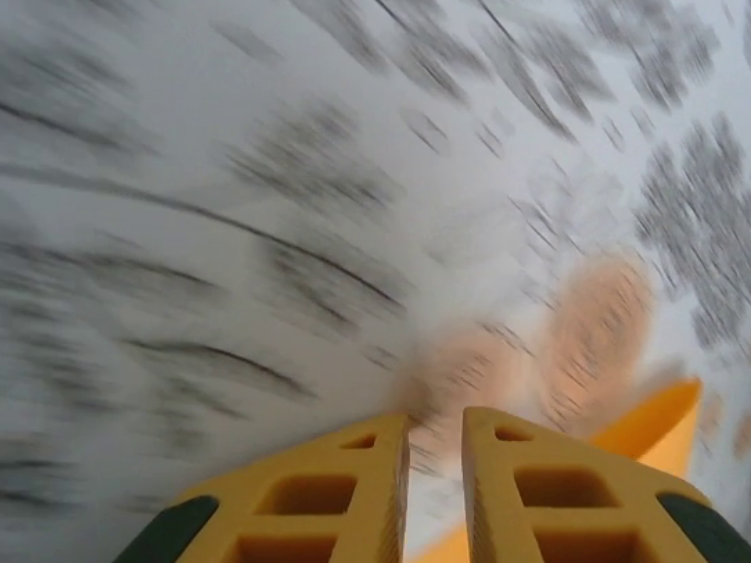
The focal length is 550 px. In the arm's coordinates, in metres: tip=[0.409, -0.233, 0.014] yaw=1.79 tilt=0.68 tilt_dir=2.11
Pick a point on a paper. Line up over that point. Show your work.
Paper: pixel (654, 418)
Spot straight below the gripper: (418, 424)
Offset right in the image ≈ 0.071 m
Offset up in the image ≈ -0.025 m
Image right, in the arm's axes = (cos(yaw), sin(yaw)) = (cos(1.79), sin(1.79)) = (-0.217, 0.976)
Image up, in the arm's axes = (-sin(yaw), cos(yaw)) = (-0.976, -0.217)
Move = offset right * image right + offset up * image up = 0.071 * (-0.217, 0.976) + (-0.025) * (-0.976, -0.217) = (0.009, 0.075) m
New position = tip + move = (0.409, -0.233) + (0.009, 0.075) = (0.418, -0.158) m
Distance to move = sqrt(0.009^2 + 0.075^2) = 0.076 m
Lined up to begin with (within 0.02 m)? 0.076 >= 0.02, so no
